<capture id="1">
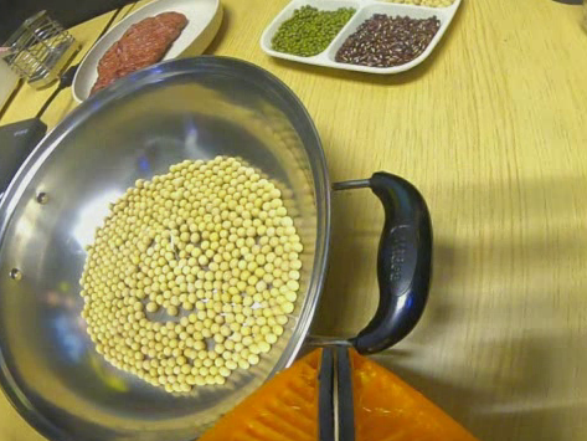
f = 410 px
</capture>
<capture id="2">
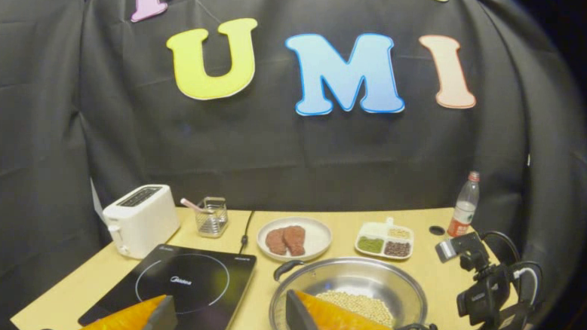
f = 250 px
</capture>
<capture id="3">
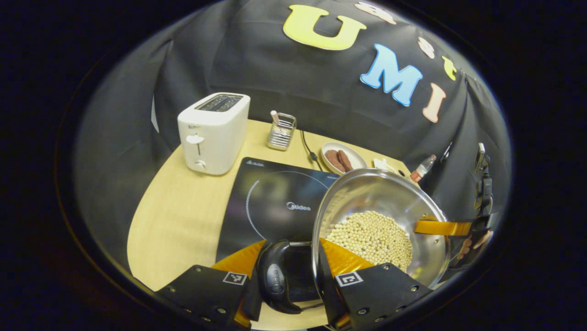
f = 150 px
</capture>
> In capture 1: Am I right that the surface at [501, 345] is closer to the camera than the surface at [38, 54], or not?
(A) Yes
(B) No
(A)
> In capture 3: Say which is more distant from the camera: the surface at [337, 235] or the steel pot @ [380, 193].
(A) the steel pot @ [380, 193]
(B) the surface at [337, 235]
(A)
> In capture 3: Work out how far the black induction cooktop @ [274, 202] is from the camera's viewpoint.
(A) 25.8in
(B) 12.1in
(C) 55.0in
(B)
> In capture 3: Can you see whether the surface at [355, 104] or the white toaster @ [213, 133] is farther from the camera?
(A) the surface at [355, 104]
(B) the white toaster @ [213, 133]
(A)
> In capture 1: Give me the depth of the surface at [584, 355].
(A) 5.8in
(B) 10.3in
(A)
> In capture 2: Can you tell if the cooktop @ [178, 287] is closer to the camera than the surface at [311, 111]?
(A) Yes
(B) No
(A)
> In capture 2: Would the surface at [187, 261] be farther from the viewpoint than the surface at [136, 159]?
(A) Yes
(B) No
(B)
